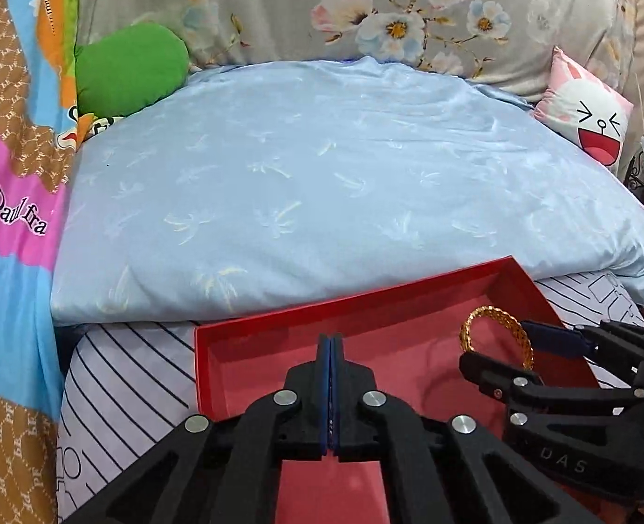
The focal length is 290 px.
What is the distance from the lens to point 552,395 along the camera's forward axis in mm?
80

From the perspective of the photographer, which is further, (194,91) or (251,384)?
(194,91)

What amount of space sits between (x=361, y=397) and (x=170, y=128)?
1.610 ft

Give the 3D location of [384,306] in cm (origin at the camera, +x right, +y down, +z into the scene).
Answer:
(4.1, 3.0, 18.6)

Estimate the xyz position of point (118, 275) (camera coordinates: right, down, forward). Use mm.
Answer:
(-159, 10, 183)

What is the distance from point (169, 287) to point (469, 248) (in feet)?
0.786

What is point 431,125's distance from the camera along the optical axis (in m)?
0.421

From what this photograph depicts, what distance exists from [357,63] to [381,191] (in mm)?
637

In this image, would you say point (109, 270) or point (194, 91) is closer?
point (109, 270)

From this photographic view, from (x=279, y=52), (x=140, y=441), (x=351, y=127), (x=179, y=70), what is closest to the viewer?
(x=140, y=441)

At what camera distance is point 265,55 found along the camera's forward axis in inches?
26.59

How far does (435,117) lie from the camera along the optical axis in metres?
0.464

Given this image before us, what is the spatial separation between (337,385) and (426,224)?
19.4 cm

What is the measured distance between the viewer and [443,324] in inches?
8.08

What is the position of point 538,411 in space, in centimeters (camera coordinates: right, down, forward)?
(9.0, 6.2, 8.1)

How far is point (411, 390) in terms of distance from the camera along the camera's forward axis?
17.1 centimetres

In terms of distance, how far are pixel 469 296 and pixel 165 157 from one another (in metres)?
0.376

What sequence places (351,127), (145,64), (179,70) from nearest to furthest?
(351,127) → (145,64) → (179,70)

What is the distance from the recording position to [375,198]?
10.26 inches

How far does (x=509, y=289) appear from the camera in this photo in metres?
0.203

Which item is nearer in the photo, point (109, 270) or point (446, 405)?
point (446, 405)

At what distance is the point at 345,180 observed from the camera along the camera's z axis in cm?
27.8

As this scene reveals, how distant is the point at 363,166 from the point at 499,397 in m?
0.261
